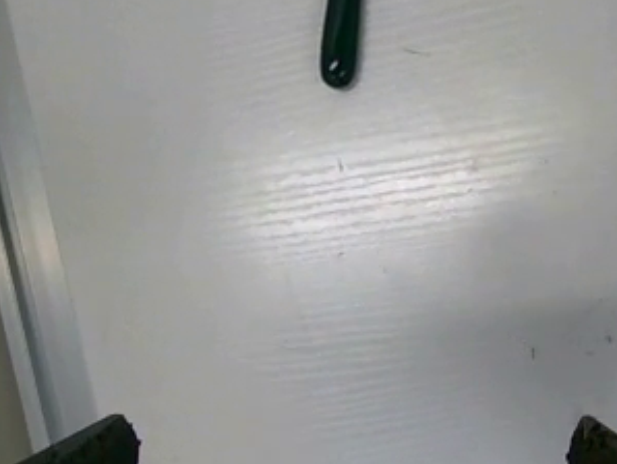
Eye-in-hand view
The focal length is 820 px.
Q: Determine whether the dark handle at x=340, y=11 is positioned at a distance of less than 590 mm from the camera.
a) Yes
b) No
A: a) Yes
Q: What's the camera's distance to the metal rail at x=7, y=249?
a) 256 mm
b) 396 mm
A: b) 396 mm
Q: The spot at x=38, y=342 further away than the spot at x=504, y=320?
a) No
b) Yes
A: b) Yes
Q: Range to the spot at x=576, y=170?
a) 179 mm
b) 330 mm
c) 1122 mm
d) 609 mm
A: b) 330 mm
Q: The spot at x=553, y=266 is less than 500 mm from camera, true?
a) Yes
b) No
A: a) Yes
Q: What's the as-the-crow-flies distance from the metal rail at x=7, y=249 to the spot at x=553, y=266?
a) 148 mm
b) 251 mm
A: b) 251 mm
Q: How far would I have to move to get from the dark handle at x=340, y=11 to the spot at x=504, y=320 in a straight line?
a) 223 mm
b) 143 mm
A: b) 143 mm
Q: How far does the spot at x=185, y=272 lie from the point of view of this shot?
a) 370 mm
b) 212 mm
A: a) 370 mm
